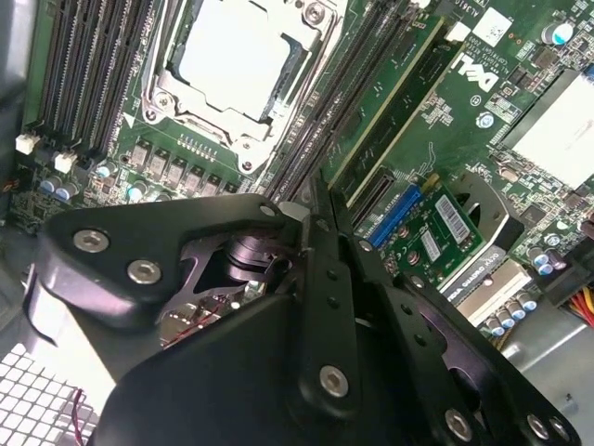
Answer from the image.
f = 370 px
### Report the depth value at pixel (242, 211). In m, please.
0.112m

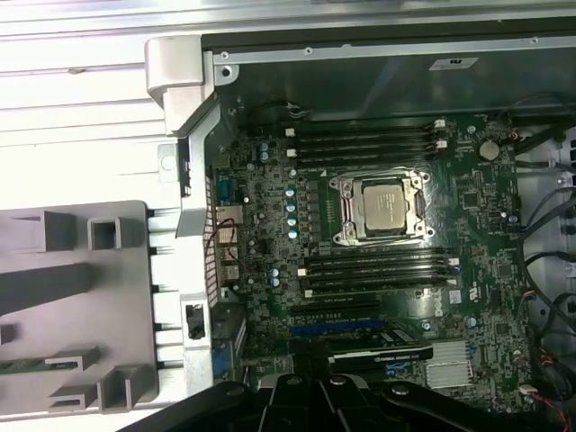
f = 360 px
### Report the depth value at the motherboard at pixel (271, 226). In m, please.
0.357m

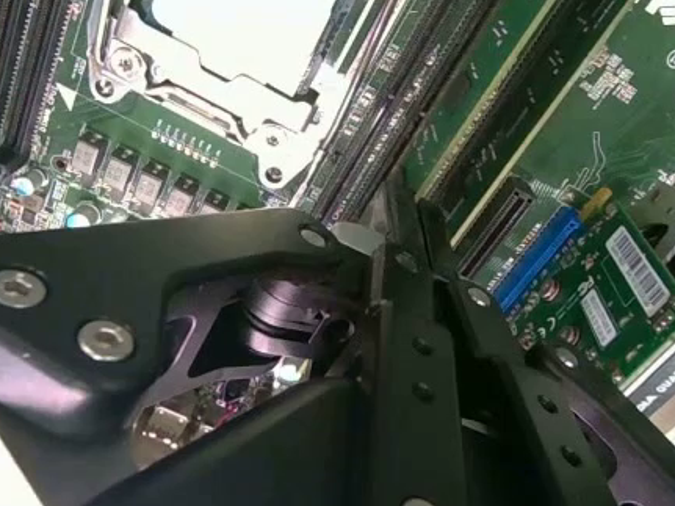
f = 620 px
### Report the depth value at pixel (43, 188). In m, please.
0.207m

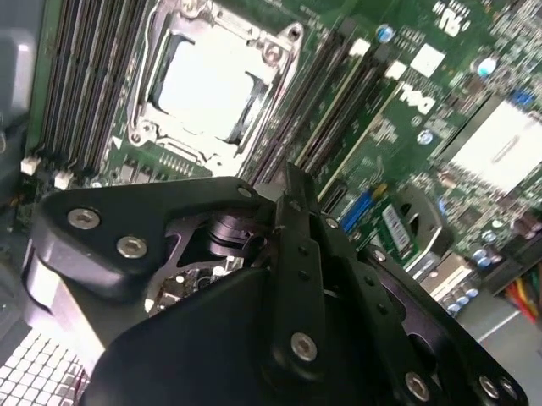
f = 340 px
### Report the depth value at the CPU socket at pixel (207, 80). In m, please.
0.176m

